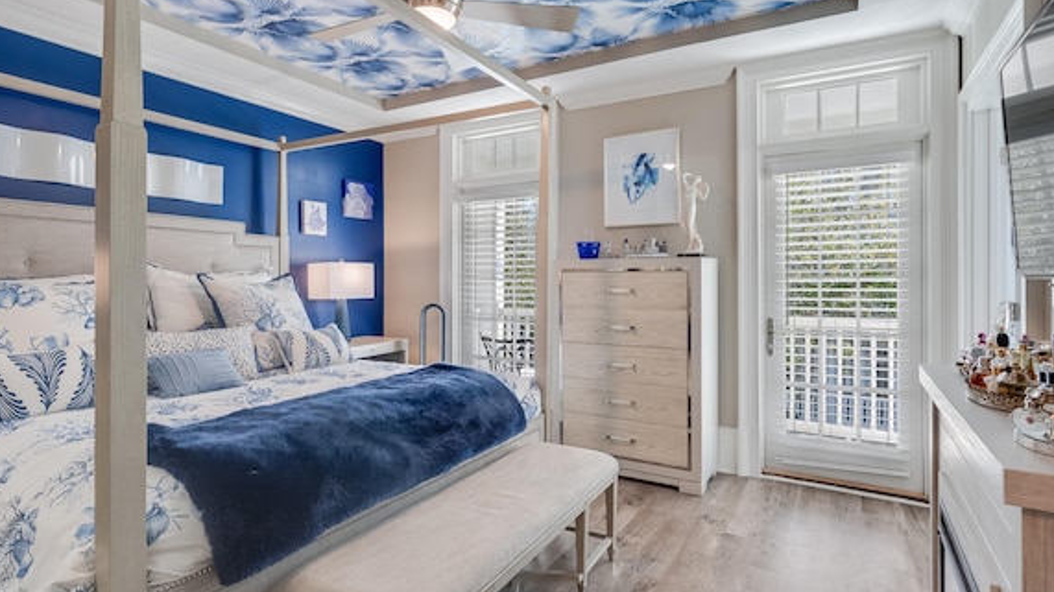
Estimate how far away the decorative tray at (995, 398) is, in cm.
119.5
